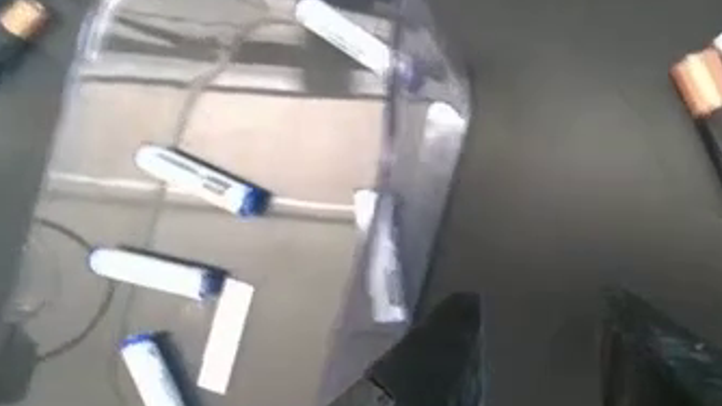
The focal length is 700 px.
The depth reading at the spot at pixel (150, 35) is 27 centimetres.
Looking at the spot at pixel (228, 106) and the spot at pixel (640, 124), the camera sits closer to the spot at pixel (640, 124).
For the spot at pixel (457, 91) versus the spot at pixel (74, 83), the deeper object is the spot at pixel (74, 83).
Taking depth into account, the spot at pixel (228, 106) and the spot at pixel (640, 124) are 14 centimetres apart.
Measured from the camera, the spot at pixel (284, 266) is 24 centimetres away.
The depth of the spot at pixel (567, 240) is 21 centimetres.
